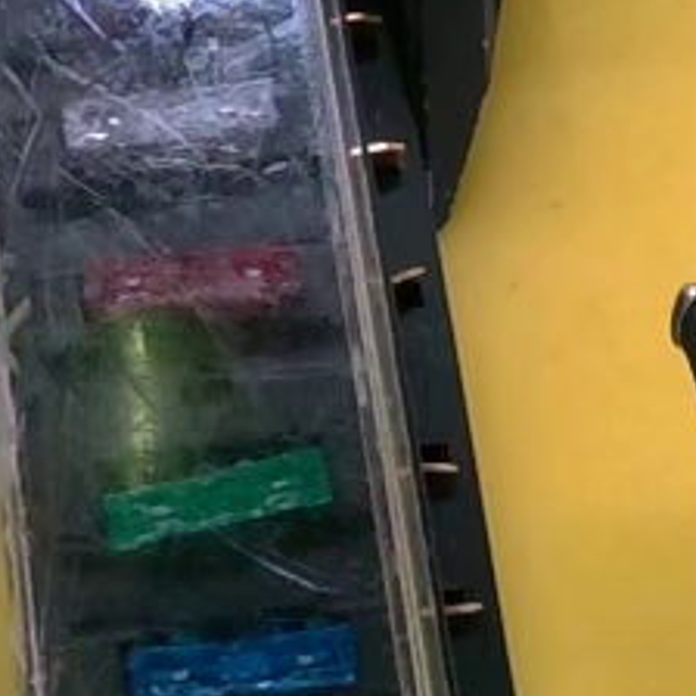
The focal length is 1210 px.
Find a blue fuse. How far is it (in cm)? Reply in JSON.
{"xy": [302, 660], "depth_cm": 10.2}
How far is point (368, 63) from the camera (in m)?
0.13
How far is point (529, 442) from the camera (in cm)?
13.1
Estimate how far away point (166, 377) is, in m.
0.11
